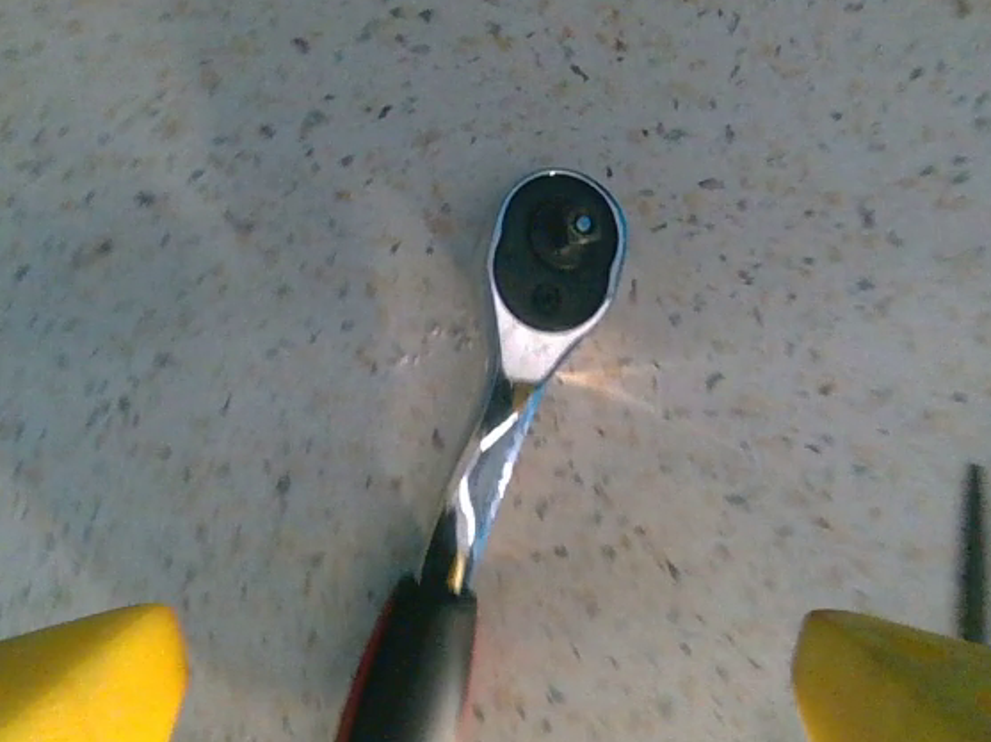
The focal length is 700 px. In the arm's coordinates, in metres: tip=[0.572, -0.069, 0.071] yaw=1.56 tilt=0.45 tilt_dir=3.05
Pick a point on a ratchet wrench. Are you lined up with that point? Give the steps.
Ratchet wrench: at (531, 322)
Going straight down, the gripper lands at: (479, 562)
Error right in the picture ≈ 0.008 m
Error up in the picture ≈ 0.047 m
Picture right, in the arm's axes = (cos(yaw), sin(yaw)) = (cos(1.56), sin(1.56)) = (0.011, 1.000)
Picture up, in the arm's axes = (-sin(yaw), cos(yaw)) = (-1.000, 0.011)
Move = error right × picture right + error up × picture up = 0.008 × (0.011, 1.000) + 0.047 × (-1.000, 0.011) = (-0.047, 0.009) m
Goal = tip + move = (0.572, -0.069) + (-0.047, 0.009) = (0.525, -0.060) m
Length of the move = √((-0.047)² + 0.009²) = 0.048 m
Lined up (within 0.02 m)? 0.048 ≥ 0.02, so no
